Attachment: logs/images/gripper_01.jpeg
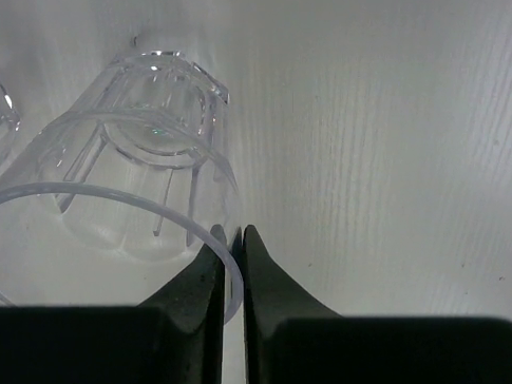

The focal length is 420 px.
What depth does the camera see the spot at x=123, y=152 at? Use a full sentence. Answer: Relative to the camera, the spot at x=123, y=152 sits at a depth of 21 cm.
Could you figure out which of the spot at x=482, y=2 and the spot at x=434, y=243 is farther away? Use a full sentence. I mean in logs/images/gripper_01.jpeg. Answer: In terms of distance to the camera, between the spot at x=482, y=2 and the spot at x=434, y=243 the larger belongs to the spot at x=434, y=243.
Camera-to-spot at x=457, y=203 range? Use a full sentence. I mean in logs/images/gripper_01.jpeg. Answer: By my estimate, the spot at x=457, y=203 is 24 cm from the camera.
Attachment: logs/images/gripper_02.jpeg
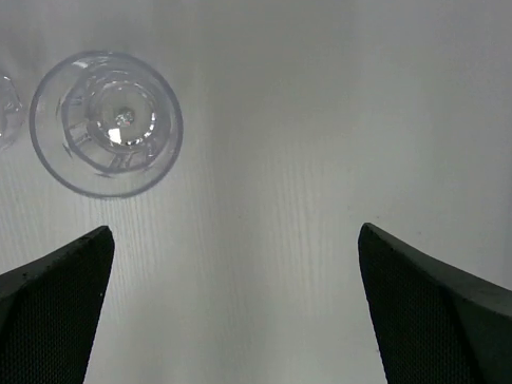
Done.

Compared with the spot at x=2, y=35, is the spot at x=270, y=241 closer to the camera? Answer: no
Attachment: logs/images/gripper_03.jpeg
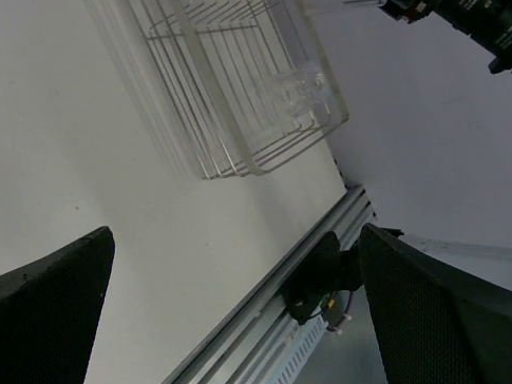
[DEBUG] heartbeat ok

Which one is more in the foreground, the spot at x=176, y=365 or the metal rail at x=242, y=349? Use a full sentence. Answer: Between the spot at x=176, y=365 and the metal rail at x=242, y=349, the lens is nearest to the spot at x=176, y=365.
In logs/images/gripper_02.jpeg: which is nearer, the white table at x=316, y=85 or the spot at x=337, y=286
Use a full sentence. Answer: Out of the white table at x=316, y=85 and the spot at x=337, y=286, closest to the camera is the white table at x=316, y=85.
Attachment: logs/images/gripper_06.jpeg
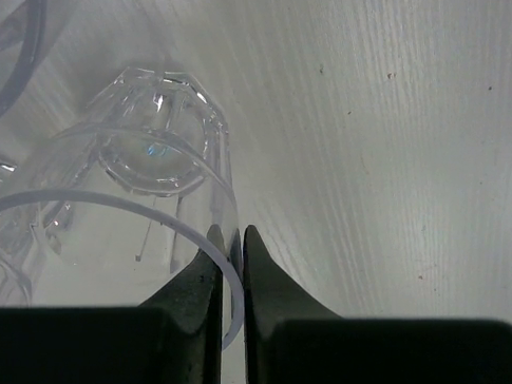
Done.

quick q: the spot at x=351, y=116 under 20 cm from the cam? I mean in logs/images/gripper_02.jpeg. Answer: no
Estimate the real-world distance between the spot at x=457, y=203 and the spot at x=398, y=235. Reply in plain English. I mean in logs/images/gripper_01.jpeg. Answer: Straight-line distance, the spot at x=457, y=203 to the spot at x=398, y=235: 4 cm.
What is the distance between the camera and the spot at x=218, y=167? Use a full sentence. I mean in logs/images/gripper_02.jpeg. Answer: The spot at x=218, y=167 lies at roughly 33 cm from the camera.
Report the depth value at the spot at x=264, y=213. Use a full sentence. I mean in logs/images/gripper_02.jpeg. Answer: The spot at x=264, y=213 sits 35 cm from the camera.
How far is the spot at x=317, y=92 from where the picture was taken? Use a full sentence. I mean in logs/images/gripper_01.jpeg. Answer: The estimated depth of the spot at x=317, y=92 from the camera is 21 cm.
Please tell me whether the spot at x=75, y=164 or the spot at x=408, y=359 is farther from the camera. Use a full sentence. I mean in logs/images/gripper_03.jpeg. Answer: Of the two, the spot at x=75, y=164 and the spot at x=408, y=359, the farther is the spot at x=75, y=164.
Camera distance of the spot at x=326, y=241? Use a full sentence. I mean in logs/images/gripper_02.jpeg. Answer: Measured from the camera, the spot at x=326, y=241 is 36 cm away.
